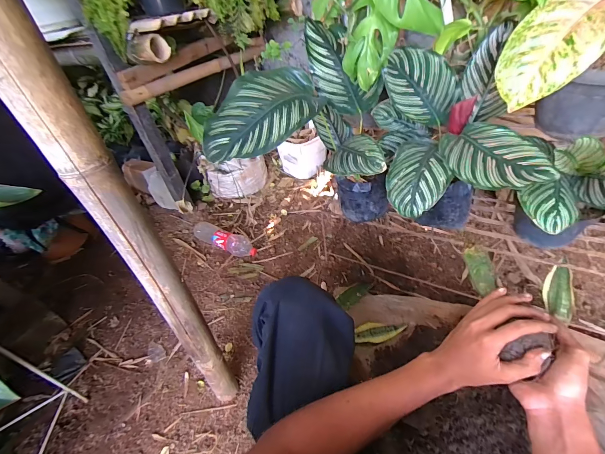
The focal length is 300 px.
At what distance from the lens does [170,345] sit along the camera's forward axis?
38.97 inches

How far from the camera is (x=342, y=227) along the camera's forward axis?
1.309 meters

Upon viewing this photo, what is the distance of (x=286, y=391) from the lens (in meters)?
0.423

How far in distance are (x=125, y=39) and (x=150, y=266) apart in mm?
878

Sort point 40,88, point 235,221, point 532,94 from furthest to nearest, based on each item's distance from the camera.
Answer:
point 235,221, point 532,94, point 40,88

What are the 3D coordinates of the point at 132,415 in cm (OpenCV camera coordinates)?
(-49.1, 54.3, 82.4)

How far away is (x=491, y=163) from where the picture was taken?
56.6cm

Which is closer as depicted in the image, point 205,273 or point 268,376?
point 268,376

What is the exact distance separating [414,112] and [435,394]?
58.5cm

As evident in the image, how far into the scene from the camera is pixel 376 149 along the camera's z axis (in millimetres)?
686

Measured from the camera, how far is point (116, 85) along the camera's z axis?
1.038 m

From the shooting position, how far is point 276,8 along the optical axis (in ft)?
4.257

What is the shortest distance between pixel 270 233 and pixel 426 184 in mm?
853

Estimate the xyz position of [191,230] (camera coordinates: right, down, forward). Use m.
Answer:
(-0.544, 0.018, 1.416)

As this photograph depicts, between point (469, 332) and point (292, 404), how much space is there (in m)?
0.263

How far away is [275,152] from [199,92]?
634 mm

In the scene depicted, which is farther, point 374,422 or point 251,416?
point 251,416

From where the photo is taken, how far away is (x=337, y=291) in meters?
1.056

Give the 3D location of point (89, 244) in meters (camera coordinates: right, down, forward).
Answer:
(-1.058, 0.087, 1.422)

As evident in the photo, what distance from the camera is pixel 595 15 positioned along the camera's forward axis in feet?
1.598

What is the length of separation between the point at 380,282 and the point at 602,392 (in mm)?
588

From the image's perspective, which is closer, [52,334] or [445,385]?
[445,385]

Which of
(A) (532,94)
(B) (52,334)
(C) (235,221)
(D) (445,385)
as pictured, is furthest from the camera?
(C) (235,221)
